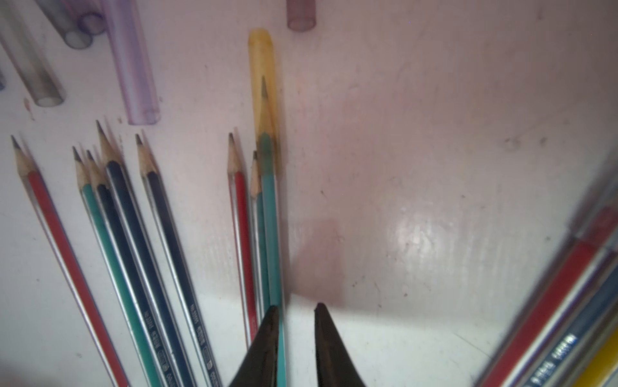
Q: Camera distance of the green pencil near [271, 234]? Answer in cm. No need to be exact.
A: 10 centimeters
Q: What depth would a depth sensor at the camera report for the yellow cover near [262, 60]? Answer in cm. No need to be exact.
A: 8 centimeters
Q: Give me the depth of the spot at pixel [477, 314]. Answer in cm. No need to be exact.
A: 9 centimeters
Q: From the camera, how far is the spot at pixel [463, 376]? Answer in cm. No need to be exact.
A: 10 centimeters
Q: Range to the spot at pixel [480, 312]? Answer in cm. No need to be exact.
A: 9 centimeters
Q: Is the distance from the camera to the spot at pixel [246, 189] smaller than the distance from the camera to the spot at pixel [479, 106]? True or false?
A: false
